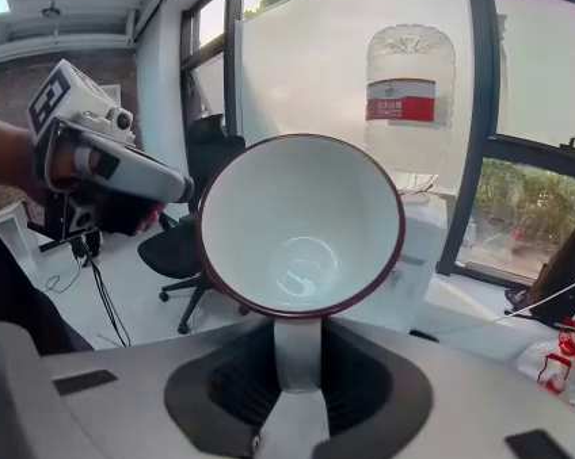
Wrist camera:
By how much does the camera's distance to the spot at pixel column 166, row 46 exceed its distance to the spot at pixel column 228, row 44 in inches? Answer in JSON.
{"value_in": 14.1}

What's the front-to-back distance from the spot at pixel column 380, row 356 to the spot at pixel column 330, row 130, relative to the camera in inches? Answer in JSON.
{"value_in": 43.5}

Which has the larger distance to the camera, the spot at pixel column 289, row 207 or the spot at pixel column 454, row 285? Answer in JSON.
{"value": "spot at pixel column 454, row 285"}

What depth would a depth sensor at the camera report for the spot at pixel column 339, row 75 in inches? Answer in JSON.
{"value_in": 39.2}

